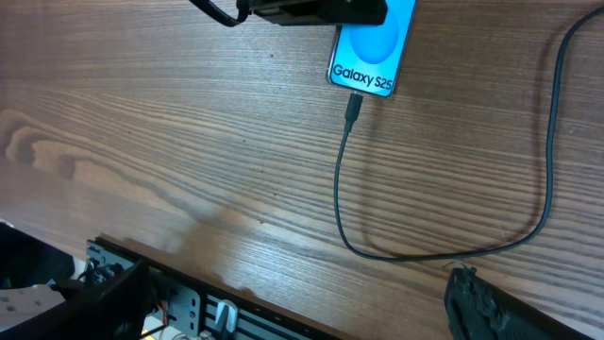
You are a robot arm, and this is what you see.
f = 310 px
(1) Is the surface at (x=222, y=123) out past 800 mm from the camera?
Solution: nope
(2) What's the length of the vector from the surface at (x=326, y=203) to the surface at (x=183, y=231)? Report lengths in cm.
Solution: Straight line: 21.6 cm.
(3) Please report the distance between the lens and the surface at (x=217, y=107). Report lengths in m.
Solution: Around 0.377 m.
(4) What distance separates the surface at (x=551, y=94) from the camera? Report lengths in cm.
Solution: Roughly 24.1 cm from the viewpoint.
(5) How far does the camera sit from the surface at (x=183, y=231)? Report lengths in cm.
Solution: Close to 42.3 cm.
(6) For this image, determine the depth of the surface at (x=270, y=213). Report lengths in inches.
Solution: Looks like 14.2 in.
